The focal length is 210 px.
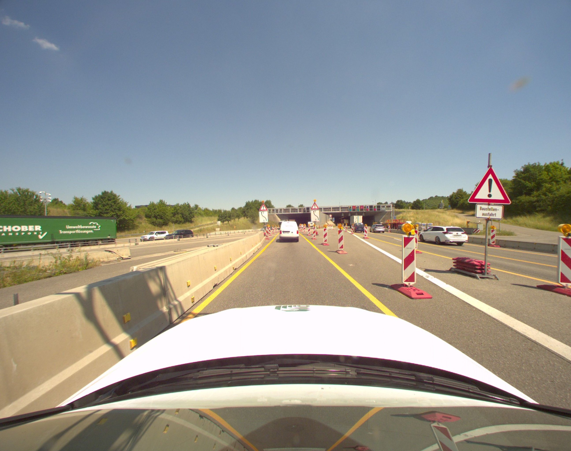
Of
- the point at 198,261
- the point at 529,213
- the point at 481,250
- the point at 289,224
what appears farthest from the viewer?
the point at 529,213

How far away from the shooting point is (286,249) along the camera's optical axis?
13.3m

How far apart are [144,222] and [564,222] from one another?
8977 centimetres

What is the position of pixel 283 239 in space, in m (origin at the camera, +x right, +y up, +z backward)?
(-0.53, -1.20, -17.69)

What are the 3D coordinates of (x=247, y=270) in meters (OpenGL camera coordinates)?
(-1.42, -1.54, -7.19)

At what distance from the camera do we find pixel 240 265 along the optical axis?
814 cm

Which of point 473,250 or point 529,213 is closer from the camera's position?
point 473,250

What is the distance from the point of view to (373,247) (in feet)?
45.9

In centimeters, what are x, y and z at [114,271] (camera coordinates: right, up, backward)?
(-619, -165, -758)

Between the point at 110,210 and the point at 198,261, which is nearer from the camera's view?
the point at 198,261

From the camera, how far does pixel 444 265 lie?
7.90 metres

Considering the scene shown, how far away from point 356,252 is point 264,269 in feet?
20.6

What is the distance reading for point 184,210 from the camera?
76842 millimetres

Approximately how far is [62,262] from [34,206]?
41.8 metres

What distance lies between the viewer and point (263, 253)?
1199cm

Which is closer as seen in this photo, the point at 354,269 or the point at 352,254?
the point at 354,269

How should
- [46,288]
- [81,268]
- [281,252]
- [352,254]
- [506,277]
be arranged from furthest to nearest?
[281,252] > [352,254] > [81,268] > [506,277] > [46,288]

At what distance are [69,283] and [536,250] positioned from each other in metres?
22.5

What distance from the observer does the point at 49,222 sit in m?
26.2

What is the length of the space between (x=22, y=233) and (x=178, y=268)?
3461 cm

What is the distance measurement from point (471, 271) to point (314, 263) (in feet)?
16.2

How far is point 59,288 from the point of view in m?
5.39

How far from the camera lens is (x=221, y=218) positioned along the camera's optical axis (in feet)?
250
